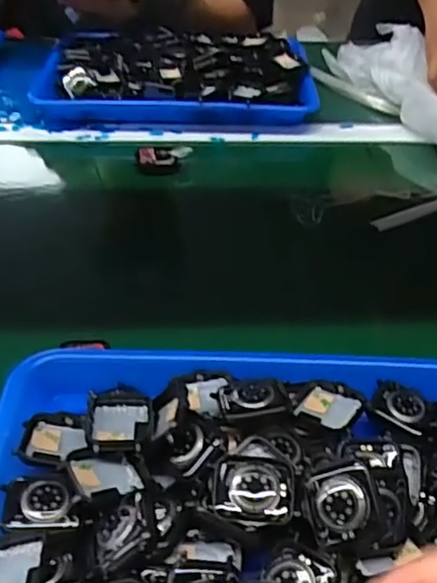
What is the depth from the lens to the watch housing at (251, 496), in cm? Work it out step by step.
Opposite edges: (208, 490), (294, 490)
True size across the line of sight ≈ 4.3 cm
Apparent size = 294 - 208 = 86 px
Focal length ≈ 640 px
Distance = focal length * true size / apparent size = 640 * 4.3 / 86 = 32.0 cm
